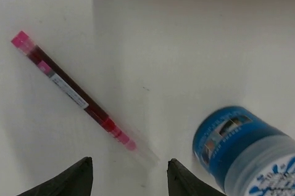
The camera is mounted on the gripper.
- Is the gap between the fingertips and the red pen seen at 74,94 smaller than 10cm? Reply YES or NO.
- YES
